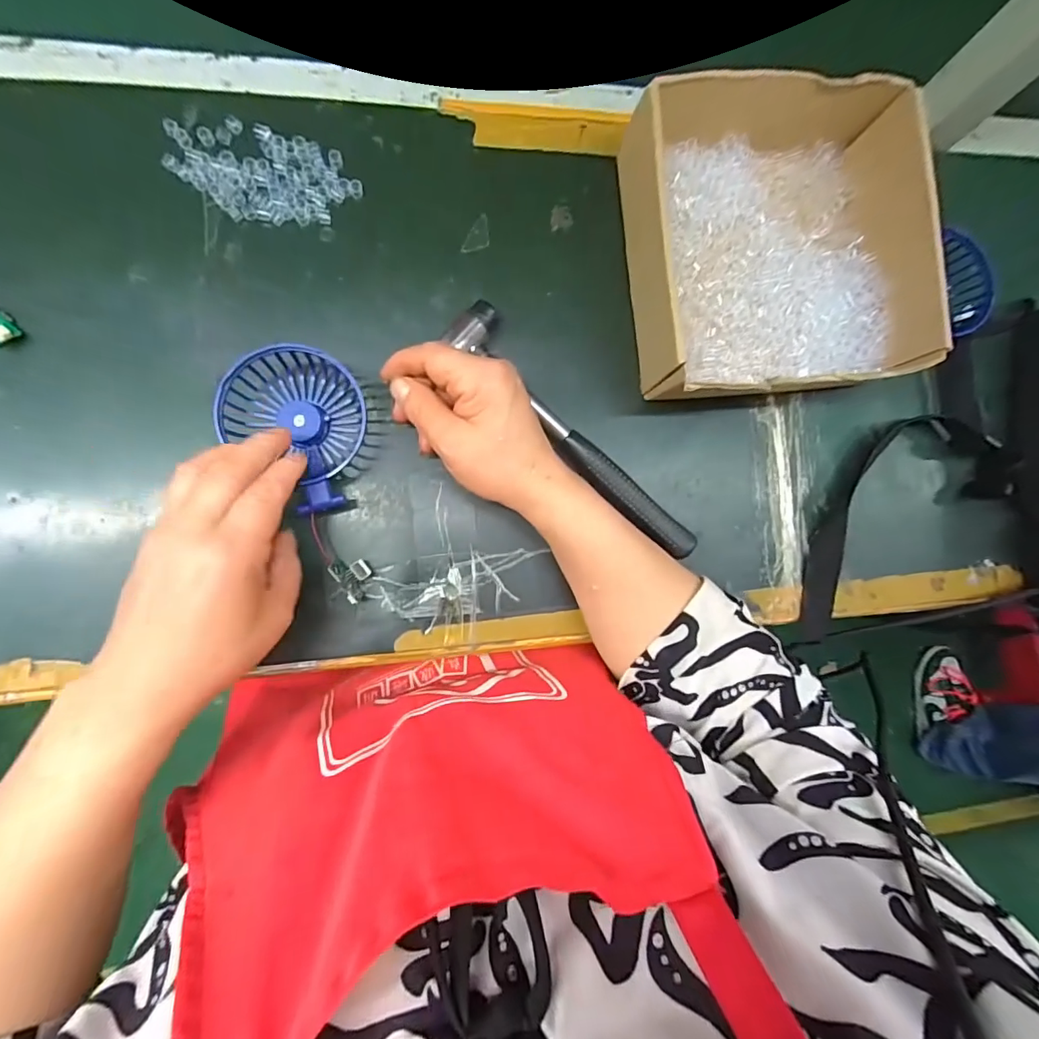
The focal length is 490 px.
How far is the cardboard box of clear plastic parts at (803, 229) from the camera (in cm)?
36.3
